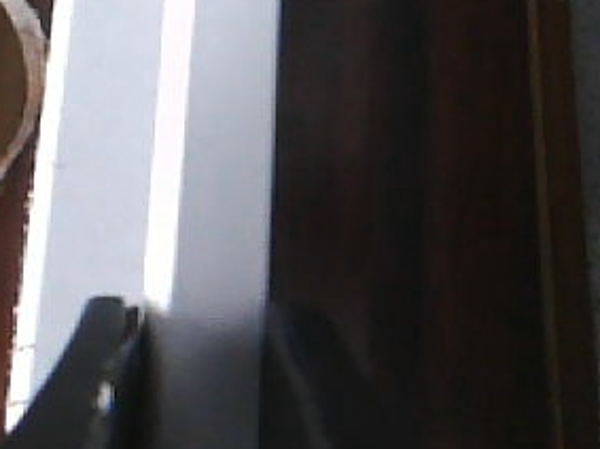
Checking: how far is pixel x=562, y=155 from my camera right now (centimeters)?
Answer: Approx. 30.1cm.
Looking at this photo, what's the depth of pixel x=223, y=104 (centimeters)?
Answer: Approx. 11.6cm.
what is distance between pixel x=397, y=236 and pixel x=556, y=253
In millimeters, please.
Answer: Approx. 47mm.
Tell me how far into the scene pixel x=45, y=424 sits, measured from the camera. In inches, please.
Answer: Approx. 3.4in.
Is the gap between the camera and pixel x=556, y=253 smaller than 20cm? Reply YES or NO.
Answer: NO.
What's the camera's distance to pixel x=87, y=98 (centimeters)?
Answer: Approx. 15.1cm.
